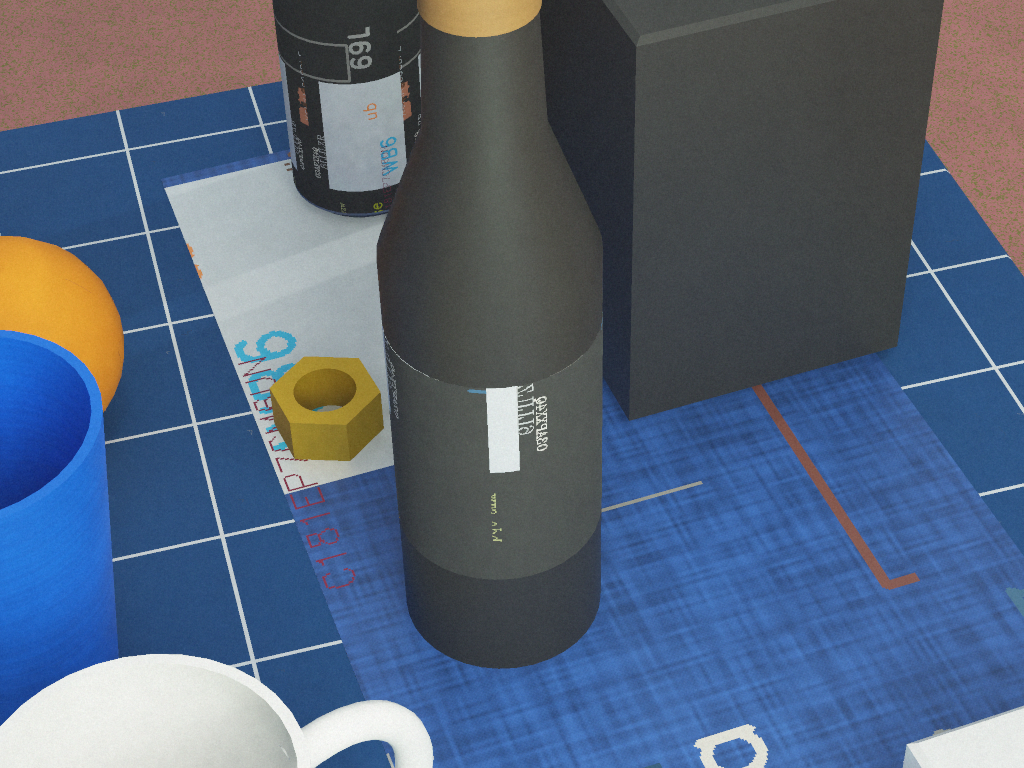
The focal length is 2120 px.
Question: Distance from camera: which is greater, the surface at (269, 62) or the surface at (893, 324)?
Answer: The surface at (269, 62).

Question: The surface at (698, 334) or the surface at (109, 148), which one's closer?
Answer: The surface at (698, 334).

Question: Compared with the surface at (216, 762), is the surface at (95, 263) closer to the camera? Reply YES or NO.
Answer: NO.

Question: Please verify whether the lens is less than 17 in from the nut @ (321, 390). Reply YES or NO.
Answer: NO.

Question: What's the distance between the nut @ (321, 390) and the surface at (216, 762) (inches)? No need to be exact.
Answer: 8 in.

